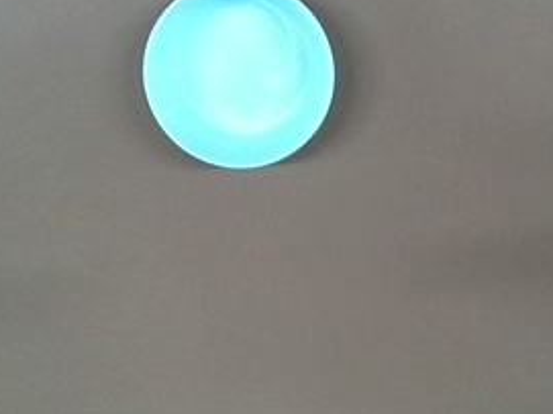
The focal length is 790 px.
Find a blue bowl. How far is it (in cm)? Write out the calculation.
Position in the image: (239, 72)
Endpoints: (141, 73), (335, 73)
Size in pixels = 335 - 141 = 194 px
True size ≈ 12.4 cm
Depth = focal length * true size / size in pixels = 790 * 12.4 / 194 = 50.5 cm
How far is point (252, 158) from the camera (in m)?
0.517
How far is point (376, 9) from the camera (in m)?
0.528
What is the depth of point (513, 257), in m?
0.572
